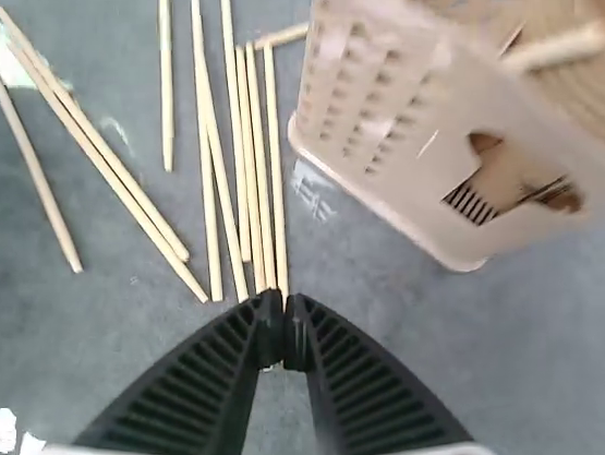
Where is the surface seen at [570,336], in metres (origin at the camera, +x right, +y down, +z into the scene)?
(0.160, 0.065, 0.288)

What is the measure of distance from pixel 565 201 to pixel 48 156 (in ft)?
0.87

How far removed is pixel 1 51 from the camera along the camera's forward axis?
30.0 centimetres

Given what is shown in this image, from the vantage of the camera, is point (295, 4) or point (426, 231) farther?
point (295, 4)

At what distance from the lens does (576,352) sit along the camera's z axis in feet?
0.94

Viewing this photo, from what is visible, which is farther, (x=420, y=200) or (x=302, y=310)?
(x=420, y=200)

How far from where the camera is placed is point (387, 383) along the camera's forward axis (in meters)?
0.10

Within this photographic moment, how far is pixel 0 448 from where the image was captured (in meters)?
0.24

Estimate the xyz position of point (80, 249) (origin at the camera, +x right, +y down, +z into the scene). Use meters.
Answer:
(-0.120, 0.012, 0.274)

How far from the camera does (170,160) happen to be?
11.37 inches

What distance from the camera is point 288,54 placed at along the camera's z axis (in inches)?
12.58

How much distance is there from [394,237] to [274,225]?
0.07m

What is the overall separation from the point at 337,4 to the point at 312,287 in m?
0.16

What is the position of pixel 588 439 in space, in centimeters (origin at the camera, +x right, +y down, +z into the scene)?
(16.2, 12.0, 27.2)

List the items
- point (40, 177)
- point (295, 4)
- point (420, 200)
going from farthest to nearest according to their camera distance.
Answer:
point (295, 4) > point (40, 177) > point (420, 200)

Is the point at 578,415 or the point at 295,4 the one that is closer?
the point at 578,415

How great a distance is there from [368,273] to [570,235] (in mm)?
134

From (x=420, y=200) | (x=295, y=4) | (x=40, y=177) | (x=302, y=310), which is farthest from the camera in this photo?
(x=295, y=4)

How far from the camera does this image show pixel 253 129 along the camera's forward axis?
0.30 m

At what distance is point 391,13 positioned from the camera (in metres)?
0.16

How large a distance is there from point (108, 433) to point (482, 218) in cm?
19.4

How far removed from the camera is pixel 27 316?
0.858 feet

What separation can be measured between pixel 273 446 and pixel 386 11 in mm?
212
